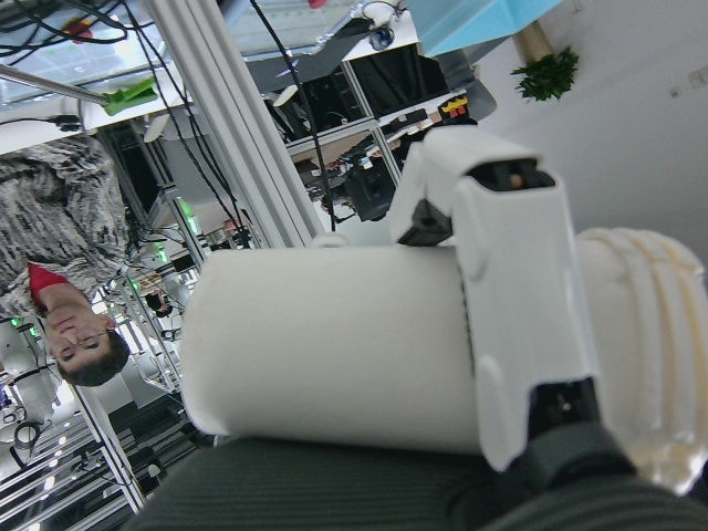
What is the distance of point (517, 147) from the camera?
9.5 centimetres

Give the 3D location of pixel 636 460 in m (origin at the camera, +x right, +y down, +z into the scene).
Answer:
(0.051, 0.035, 0.093)

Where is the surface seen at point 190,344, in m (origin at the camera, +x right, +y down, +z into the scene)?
(-0.037, 0.017, 0.116)

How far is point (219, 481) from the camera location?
10.7 centimetres

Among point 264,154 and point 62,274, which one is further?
point 62,274

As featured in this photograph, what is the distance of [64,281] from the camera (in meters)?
1.300

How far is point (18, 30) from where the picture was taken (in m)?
0.623

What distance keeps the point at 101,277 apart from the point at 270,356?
56.87 inches

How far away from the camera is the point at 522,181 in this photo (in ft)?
0.299

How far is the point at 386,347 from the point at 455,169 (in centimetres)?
3.8

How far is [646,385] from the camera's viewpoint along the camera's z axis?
0.302 ft

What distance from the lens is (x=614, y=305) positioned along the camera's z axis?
3.74 inches

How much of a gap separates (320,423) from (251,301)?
0.031 m

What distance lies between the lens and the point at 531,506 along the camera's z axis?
0.080 meters

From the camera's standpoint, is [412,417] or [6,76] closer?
[412,417]

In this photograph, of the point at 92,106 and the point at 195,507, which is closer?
the point at 195,507

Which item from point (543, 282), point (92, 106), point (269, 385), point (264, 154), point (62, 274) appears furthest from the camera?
point (62, 274)

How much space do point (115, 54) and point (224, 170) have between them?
38.6cm

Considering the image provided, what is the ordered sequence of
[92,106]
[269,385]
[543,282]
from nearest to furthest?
1. [543,282]
2. [269,385]
3. [92,106]

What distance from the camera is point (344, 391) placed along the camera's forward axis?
0.345ft

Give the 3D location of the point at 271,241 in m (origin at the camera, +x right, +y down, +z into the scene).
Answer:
(-0.085, -0.028, 0.518)

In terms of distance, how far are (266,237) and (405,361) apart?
43.1cm

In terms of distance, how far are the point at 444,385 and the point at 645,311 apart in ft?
0.128
